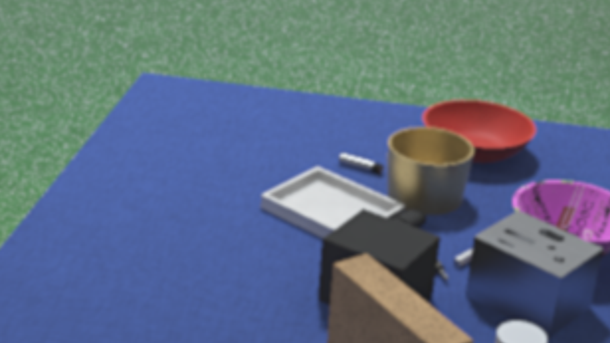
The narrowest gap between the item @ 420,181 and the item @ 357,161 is 1.7 cm.
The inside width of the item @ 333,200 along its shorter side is 7.1 cm.
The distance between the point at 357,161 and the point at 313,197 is 7.9 cm.
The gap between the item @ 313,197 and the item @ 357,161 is 3.8 cm.
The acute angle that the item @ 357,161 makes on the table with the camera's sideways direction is 27°.
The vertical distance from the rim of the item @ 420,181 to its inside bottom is 5.0 cm.
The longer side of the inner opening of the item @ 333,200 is 9.5 cm.
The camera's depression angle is 28°.
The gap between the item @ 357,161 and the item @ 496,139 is 6.1 cm.
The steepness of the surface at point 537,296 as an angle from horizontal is 90°.
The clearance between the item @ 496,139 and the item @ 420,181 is 2.3 cm.
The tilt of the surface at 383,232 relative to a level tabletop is 0°.
